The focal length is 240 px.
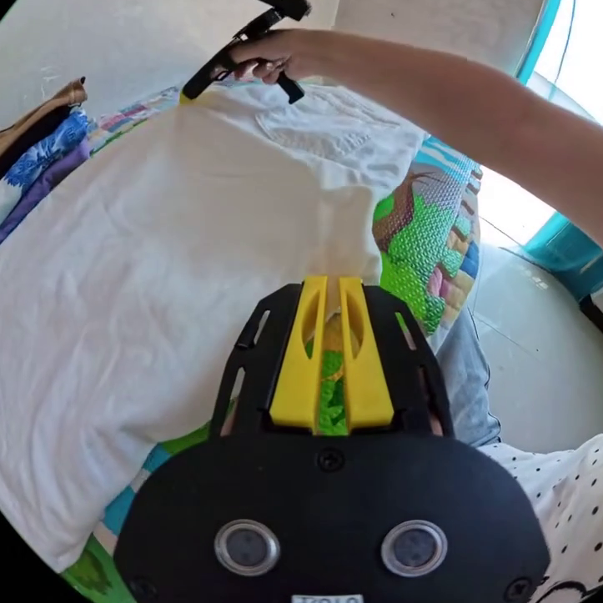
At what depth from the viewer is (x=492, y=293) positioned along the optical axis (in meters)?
1.422

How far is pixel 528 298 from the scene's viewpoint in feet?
4.660

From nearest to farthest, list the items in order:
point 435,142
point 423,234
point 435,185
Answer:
point 423,234 < point 435,185 < point 435,142

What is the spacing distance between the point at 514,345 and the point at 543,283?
40.92 inches

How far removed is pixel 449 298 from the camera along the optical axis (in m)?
0.392

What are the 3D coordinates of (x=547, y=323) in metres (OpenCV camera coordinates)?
(2.081, 0.269, 1.312)

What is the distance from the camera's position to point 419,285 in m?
0.311

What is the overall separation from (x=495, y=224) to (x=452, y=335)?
233.2 centimetres

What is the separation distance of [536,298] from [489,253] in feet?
2.104

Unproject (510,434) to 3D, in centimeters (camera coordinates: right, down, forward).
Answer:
(119.7, 86.3, 93.1)

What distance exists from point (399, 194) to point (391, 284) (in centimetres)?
21.7

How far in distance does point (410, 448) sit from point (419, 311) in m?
0.277

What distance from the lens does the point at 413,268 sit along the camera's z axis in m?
0.322

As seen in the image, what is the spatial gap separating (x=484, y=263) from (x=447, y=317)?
174.3 cm

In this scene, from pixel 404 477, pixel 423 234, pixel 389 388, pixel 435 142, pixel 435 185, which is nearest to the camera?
pixel 404 477

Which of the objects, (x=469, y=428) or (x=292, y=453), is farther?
(x=469, y=428)

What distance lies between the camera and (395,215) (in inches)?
14.62

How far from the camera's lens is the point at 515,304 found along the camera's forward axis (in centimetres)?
138.7

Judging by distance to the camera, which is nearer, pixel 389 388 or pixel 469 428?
pixel 389 388

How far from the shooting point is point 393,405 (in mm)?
65

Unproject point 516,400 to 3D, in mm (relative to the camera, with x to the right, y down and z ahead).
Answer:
(1322, 693, 1030)

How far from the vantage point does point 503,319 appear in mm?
1317

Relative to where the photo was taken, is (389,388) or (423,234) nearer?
(389,388)
